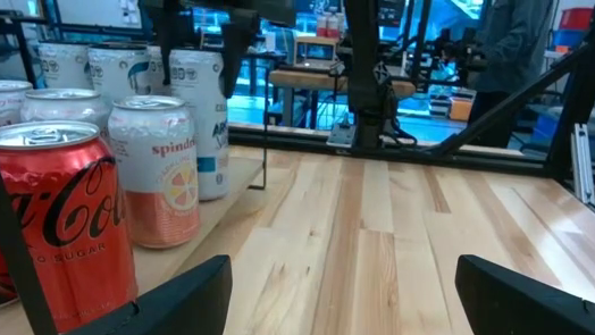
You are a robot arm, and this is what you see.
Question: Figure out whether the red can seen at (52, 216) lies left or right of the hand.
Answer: left

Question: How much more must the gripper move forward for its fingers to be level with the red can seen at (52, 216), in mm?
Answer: 81

